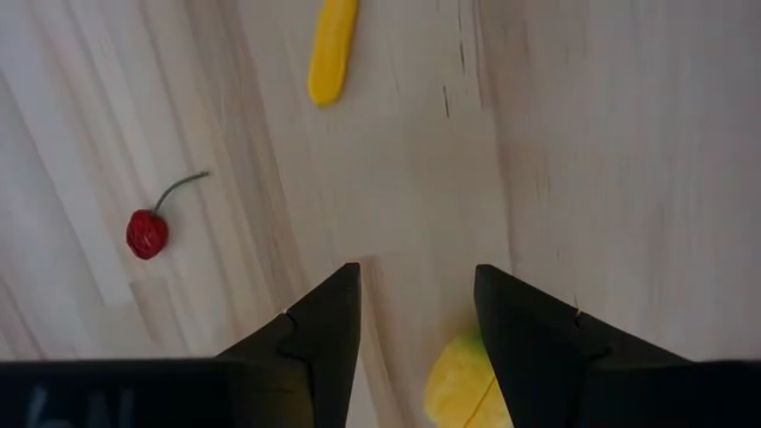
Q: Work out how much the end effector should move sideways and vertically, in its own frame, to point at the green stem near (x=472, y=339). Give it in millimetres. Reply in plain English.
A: To line the gripper up with the green stem near (x=472, y=339) in its own frame, it should move 36 millimetres to the right and 73 millimetres down.
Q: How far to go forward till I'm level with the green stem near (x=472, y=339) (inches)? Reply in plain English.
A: Projected onto the approach axis, the distance from the fingertips to the green stem near (x=472, y=339) comes to 2.8 inches.
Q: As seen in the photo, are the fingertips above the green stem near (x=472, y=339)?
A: Yes.
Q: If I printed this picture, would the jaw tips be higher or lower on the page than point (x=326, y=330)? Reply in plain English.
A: The jaw tips are higher in the picture.
